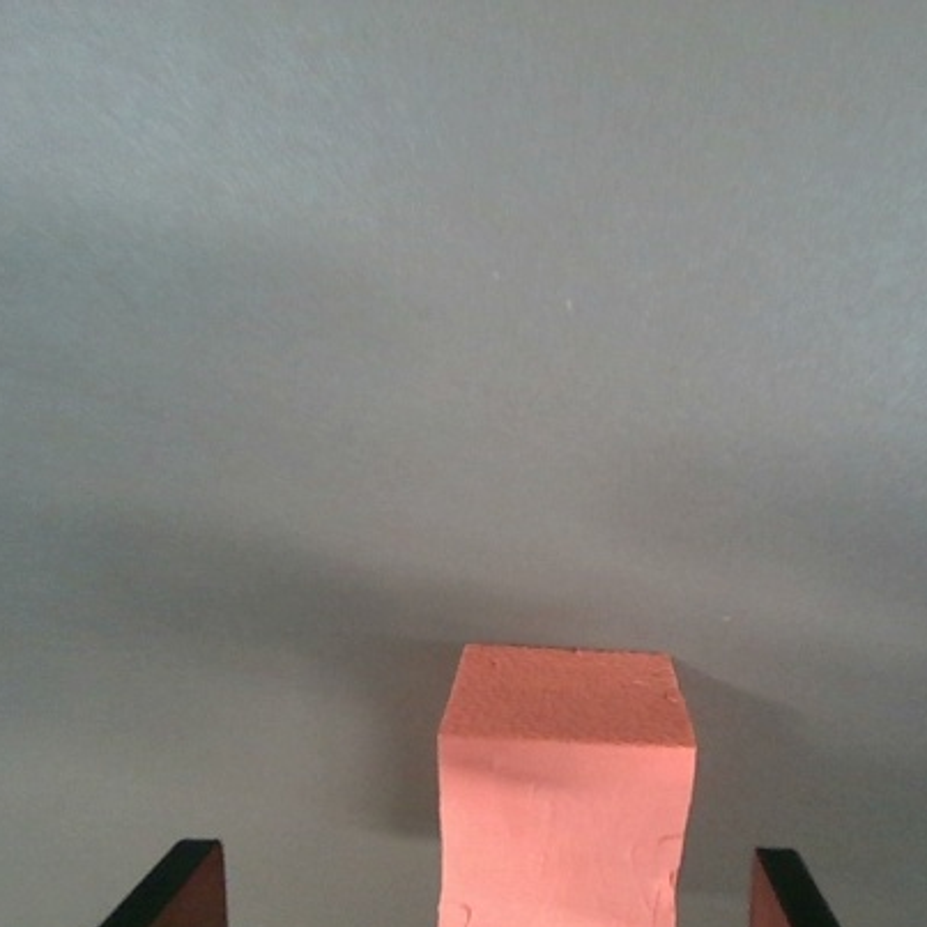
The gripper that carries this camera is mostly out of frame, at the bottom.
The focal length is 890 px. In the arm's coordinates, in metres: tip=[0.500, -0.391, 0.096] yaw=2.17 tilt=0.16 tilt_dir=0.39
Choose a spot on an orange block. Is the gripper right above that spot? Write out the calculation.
Orange block: at (562, 806)
Where the gripper would land: (507, 782)
Gap right in the image ≈ 0.013 m
Gap up in the image ≈ -0.006 m
Image right, in the arm's axes = (cos(yaw), sin(yaw)) = (cos(2.17), sin(2.17)) = (-0.564, 0.826)
Image up, in the arm's axes = (-sin(yaw), cos(yaw)) = (-0.826, -0.564)
Move = gap right · image right + gap up · image up = 0.013 · (-0.564, 0.826) + (-0.006) · (-0.826, -0.564) = (-0.002, 0.014) m
Target = tip + move = (0.500, -0.391) + (-0.002, 0.014) = (0.498, -0.377) m
Length of the move = √((-0.002)² + 0.014²) = 0.014 m
Lined up (within 0.02 m)? 0.014 < 0.02, so yes
